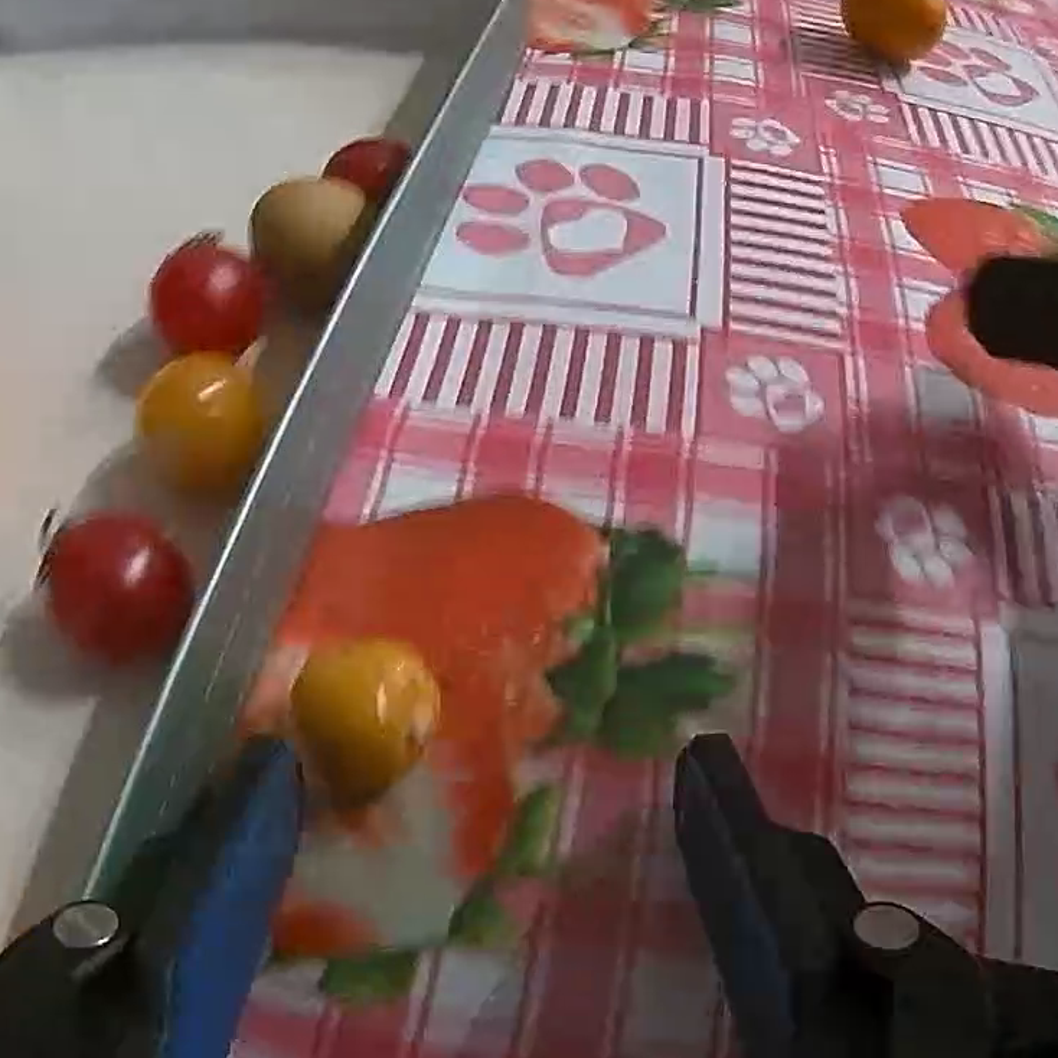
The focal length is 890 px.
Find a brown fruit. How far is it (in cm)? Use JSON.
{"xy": [306, 238], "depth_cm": 16.2}
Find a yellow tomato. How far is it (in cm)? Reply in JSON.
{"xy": [198, 418], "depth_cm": 14.1}
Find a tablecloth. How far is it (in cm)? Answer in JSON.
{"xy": [911, 636], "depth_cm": 13.8}
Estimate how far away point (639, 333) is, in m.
0.175
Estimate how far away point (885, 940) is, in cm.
7.1
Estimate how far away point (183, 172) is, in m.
0.209
